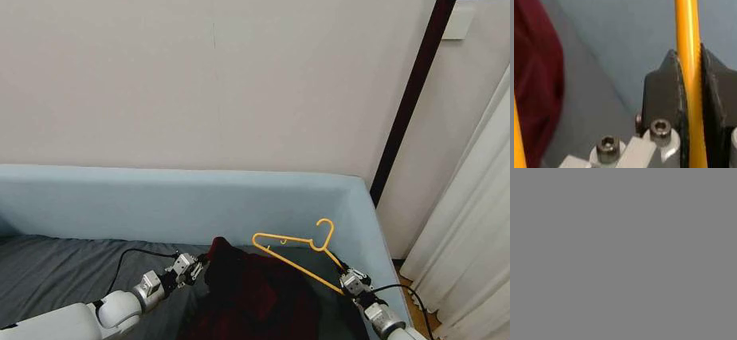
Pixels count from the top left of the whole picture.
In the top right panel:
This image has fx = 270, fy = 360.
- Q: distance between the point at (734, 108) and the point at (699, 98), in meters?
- Approx. 0.027 m
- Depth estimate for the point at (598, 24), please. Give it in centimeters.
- Approx. 53.1 cm
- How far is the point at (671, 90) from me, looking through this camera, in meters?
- Approx. 0.106 m
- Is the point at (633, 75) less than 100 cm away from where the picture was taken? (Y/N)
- Y
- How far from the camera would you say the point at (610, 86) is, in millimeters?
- Approx. 527 mm
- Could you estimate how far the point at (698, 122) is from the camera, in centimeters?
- Approx. 11.6 cm
